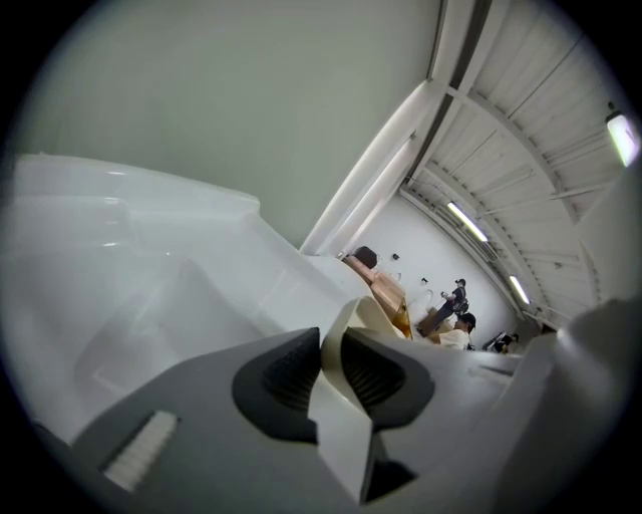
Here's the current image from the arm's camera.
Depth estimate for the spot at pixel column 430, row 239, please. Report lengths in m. 3.654
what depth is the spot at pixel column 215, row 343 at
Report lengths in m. 0.138
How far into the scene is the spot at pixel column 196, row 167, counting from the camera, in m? 0.286
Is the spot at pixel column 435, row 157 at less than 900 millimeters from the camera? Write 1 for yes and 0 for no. 0
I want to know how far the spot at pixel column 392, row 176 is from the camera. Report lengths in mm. 1861
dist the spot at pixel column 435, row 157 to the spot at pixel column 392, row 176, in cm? 128.4
